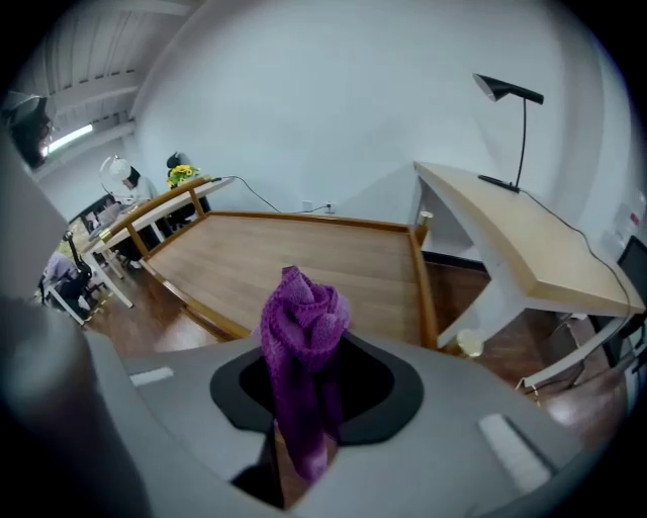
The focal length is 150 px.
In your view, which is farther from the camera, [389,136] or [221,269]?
[389,136]

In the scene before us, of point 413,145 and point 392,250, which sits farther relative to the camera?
point 413,145

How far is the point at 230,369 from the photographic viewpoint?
0.180 feet

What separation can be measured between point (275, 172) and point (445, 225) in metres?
1.32

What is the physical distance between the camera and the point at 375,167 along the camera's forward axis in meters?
0.84

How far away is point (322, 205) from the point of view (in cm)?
114.7

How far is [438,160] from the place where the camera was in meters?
0.67

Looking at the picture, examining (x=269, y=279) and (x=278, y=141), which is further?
(x=278, y=141)

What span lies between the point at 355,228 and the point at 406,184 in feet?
2.60

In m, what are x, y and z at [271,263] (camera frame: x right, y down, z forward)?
(-0.085, 0.014, 0.240)

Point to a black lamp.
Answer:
(510, 89)

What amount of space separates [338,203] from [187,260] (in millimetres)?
1002

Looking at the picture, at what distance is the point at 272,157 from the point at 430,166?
3.520 ft

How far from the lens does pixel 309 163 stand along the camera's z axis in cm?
98.0

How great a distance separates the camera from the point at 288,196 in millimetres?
1210

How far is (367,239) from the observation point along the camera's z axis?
0.28 meters

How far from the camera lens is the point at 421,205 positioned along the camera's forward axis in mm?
854

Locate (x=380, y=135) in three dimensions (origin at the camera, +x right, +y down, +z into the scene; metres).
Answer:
(0.331, -0.696, 0.717)
